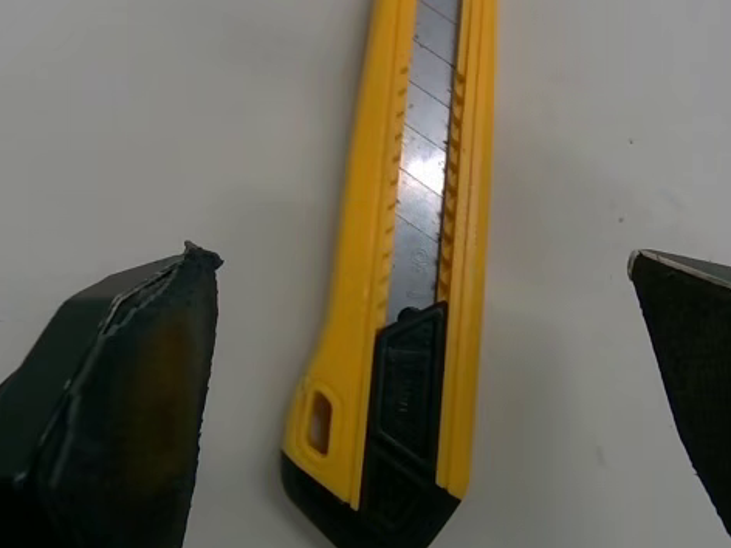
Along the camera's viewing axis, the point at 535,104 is 12.8 cm out.
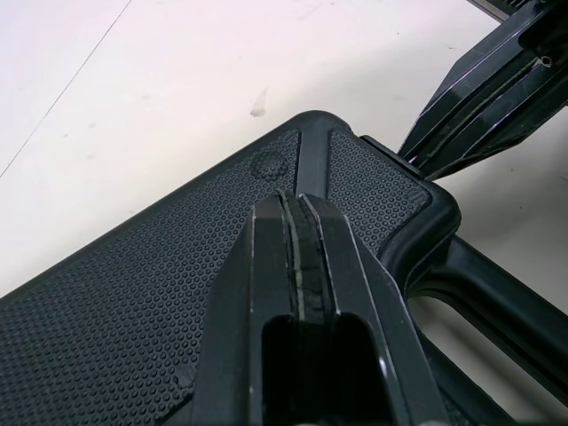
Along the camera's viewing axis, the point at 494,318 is 10.9 cm out.
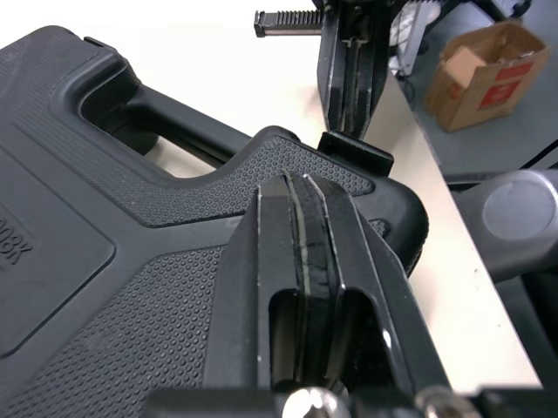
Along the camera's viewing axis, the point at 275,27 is 20.6 cm out.
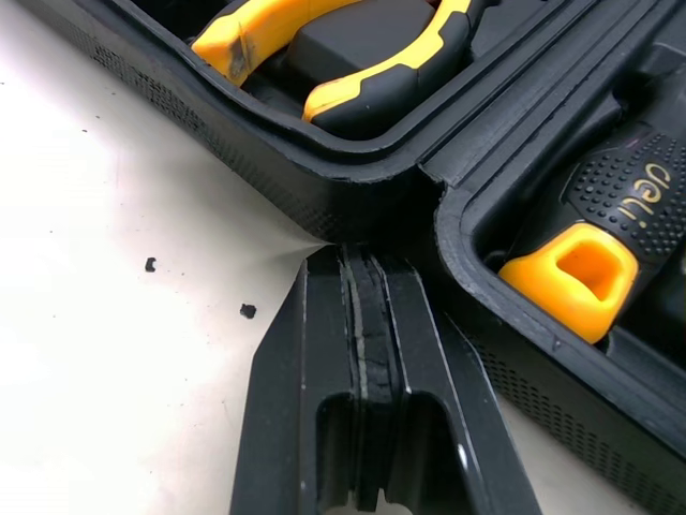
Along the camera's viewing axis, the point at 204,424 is 8.3 cm out.
